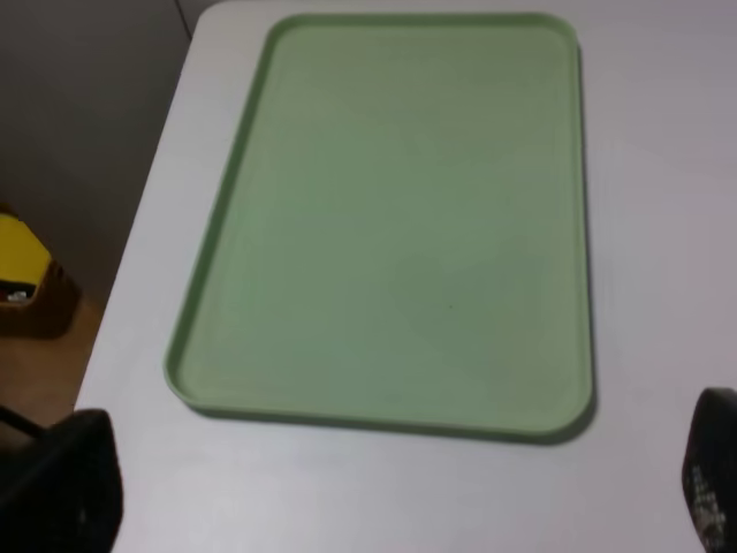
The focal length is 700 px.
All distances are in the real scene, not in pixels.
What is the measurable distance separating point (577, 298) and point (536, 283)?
2.8 cm

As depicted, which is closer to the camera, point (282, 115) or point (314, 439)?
point (314, 439)

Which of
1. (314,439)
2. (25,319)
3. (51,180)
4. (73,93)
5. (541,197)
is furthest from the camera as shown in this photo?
(25,319)

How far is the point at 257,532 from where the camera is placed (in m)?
0.392

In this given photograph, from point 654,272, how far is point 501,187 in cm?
12.2

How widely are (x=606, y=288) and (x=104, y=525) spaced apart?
0.404 m

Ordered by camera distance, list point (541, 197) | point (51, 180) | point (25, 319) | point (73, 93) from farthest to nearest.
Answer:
1. point (25, 319)
2. point (51, 180)
3. point (73, 93)
4. point (541, 197)

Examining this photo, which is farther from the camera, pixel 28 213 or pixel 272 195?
pixel 28 213

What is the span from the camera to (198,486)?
0.411 m

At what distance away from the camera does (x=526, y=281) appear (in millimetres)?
466

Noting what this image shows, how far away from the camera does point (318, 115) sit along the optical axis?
581 mm

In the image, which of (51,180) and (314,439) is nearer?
(314,439)

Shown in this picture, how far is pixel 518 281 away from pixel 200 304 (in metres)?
0.216

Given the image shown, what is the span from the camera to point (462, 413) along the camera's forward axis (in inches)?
16.44

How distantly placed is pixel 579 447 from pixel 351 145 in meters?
0.287

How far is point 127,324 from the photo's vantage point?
1.579ft

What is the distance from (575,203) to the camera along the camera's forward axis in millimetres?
498

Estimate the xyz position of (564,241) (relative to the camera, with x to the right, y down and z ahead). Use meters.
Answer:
(0.135, -0.022, 0.482)

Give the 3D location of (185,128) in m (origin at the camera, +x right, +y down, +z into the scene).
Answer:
(-0.153, -0.122, 0.590)

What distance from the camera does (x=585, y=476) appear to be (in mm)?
391

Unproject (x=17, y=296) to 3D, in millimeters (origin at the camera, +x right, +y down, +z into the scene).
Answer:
(-626, 42, 1262)

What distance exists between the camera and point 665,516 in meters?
0.375

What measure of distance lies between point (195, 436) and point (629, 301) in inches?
11.25
